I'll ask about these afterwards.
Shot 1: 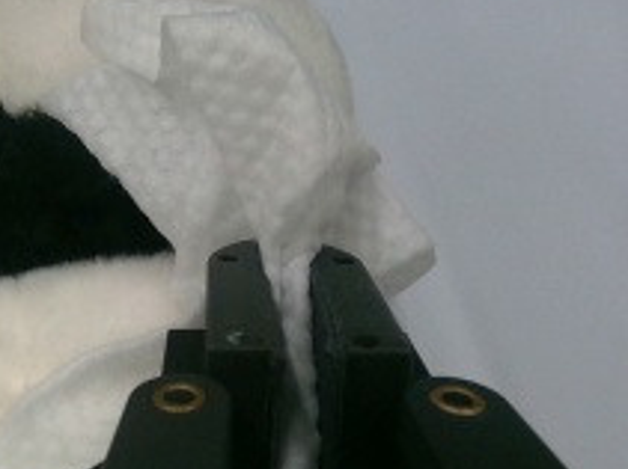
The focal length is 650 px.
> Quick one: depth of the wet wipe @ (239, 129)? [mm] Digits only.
98
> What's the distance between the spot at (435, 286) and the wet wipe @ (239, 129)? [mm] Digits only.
159
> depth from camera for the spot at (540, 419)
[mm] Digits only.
221
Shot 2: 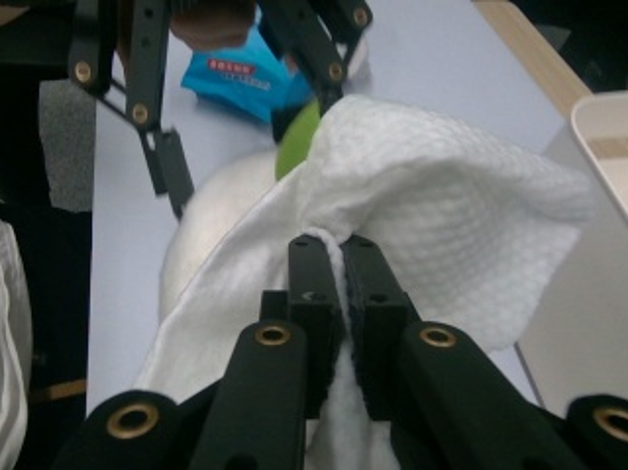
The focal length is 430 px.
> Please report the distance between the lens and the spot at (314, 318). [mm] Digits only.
75
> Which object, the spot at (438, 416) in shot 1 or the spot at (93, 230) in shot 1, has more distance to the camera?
spot at (93, 230) in shot 1
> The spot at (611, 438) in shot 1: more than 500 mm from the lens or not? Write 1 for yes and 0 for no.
0
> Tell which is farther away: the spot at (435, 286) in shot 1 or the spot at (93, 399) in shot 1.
spot at (435, 286) in shot 1
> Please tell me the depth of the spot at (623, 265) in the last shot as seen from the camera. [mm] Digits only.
232
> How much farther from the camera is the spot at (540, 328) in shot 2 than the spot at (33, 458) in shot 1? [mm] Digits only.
226
